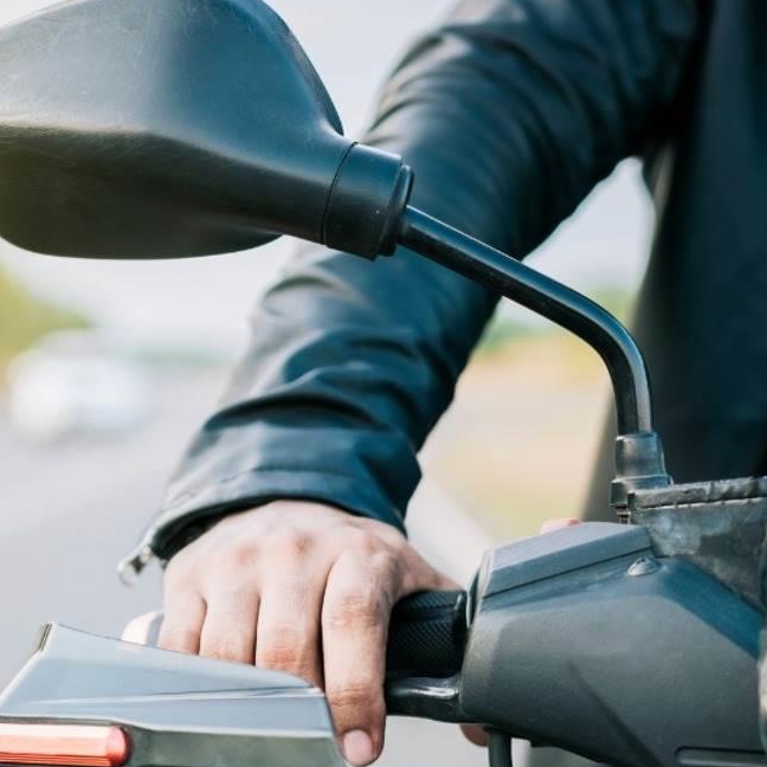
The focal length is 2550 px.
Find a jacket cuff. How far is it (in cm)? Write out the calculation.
Position in the image: (257, 492)
Edges: (154, 521), (375, 487)
Span in the image = sqrt((375 - 154)^2 + (521 - 487)^2) = 224 px
Physical span ≈ 9.3 cm
Distance from the camera = focal length * physical span / span in the image = 2550 * 9.3 / 224 = 105.9 cm
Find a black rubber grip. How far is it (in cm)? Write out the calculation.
Position in the image: (425, 635)
Edges: (400, 676), (453, 592)
Span in the image = sqrt((453 - 400)^2 + (676 - 592)^2) = 99 px
Physical span ≈ 3.9 cm
Distance from the camera = focal length * physical span / span in the image = 2550 * 3.9 / 99 = 100.5 cm
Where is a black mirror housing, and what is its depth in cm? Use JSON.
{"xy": [152, 130], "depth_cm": 89.8}
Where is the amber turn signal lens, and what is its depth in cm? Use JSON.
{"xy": [45, 743], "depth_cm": 87.5}
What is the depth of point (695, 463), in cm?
132.3
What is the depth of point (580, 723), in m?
0.92
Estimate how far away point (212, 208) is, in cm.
91.8
